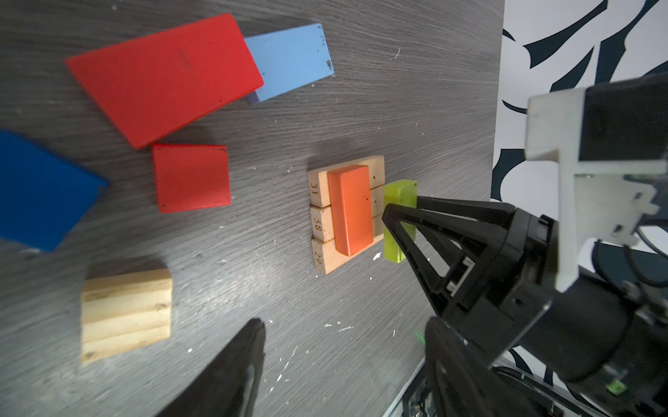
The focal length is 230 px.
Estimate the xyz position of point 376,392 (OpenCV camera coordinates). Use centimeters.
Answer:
(4.2, 22.0, 28.2)

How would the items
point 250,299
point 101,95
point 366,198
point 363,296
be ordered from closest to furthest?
1. point 101,95
2. point 250,299
3. point 366,198
4. point 363,296

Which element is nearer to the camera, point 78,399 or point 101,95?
point 101,95

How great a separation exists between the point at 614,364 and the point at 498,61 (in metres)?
0.47

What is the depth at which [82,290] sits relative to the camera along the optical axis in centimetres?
9.4

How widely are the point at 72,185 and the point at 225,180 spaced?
2.08 inches

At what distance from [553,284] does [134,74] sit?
19.0 cm

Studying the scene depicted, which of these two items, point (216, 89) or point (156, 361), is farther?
point (156, 361)

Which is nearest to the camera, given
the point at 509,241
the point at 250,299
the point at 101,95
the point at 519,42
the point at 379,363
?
the point at 101,95

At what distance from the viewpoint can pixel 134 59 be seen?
0.08 metres

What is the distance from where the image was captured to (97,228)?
102 mm

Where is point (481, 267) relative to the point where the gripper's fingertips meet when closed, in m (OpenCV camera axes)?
(0.075, -0.017, 0.030)

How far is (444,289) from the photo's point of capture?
5.55 inches

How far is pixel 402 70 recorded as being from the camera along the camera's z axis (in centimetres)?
23.5

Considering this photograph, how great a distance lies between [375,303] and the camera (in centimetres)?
25.5

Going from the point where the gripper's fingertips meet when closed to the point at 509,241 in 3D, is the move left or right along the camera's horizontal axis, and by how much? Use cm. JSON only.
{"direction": "right", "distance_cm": 8.8}

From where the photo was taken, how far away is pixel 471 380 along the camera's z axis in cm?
6.3

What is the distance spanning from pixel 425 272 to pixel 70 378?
0.18 metres

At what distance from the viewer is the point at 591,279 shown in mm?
113

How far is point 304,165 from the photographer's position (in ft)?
0.56

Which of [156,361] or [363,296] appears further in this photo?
[363,296]

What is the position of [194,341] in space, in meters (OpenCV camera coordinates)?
(-0.085, 0.078, 0.135)

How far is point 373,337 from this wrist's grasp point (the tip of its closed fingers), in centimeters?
19.5

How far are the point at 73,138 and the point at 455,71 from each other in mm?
368

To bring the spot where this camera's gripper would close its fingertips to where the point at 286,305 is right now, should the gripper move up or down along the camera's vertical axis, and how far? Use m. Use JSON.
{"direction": "down", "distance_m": 0.025}

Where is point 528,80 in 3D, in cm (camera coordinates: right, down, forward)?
(36.4, -21.6, 45.4)
